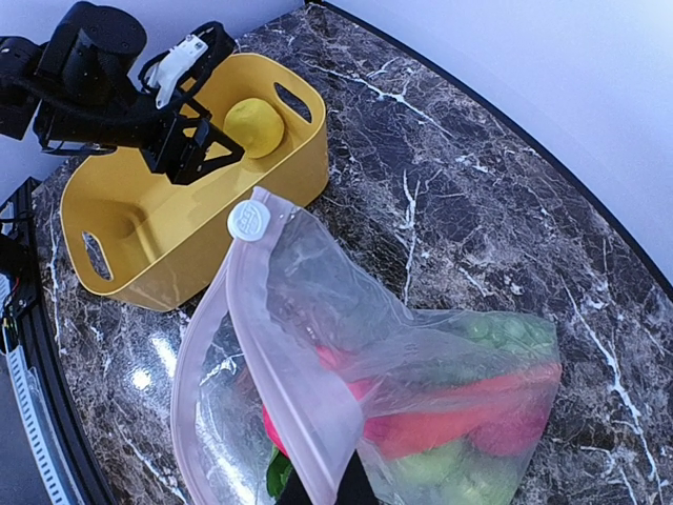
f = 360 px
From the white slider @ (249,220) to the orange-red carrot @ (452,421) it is 27 centimeters.
